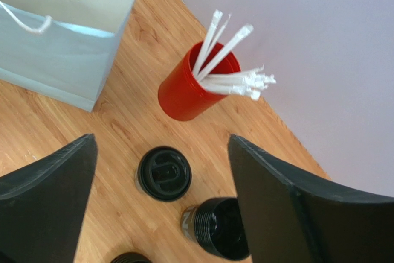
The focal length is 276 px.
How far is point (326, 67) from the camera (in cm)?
53.3
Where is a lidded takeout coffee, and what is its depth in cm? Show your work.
Location: (164, 173)
Edges: (140, 161), (189, 186)
Span in pixels = √((189 − 140)² + (186 − 161)²) = 55 px
True span ≈ 8.6 cm
Distance from the camera = focal length × true span / span in pixels = 276 × 8.6 / 55 = 43.2 cm
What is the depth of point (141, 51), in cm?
61.1
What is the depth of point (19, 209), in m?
0.071
